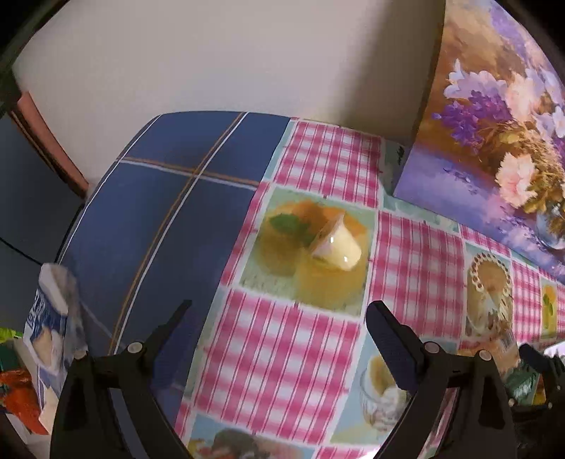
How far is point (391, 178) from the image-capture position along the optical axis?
23.9cm

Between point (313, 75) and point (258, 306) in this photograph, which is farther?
point (313, 75)

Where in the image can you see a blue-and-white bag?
(53, 328)

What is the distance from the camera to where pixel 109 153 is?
1.690ft

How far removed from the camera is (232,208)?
0.746 ft

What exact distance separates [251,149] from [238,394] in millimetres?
279

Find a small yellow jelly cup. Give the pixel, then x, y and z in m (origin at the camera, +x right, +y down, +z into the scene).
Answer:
[337, 247], at (0.044, 0.004, 0.170)

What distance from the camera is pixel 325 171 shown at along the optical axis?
0.799 feet

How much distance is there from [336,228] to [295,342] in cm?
10.1

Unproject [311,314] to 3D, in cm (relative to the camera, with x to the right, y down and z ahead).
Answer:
(2.6, 6.2, 18.0)

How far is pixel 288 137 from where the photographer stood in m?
0.27

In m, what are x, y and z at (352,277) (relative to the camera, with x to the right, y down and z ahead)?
(0.066, 0.032, 0.192)

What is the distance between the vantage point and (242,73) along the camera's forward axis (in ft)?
0.81

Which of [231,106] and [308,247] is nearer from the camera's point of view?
[308,247]

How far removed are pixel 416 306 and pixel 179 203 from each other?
282mm

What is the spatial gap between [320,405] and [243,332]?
95 millimetres

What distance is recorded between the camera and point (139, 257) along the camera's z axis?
8.23 inches

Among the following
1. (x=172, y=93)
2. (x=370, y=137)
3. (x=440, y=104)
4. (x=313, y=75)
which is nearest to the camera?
(x=440, y=104)

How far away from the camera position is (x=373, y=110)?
242 millimetres

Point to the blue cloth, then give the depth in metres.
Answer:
[159,211], 0.233 metres
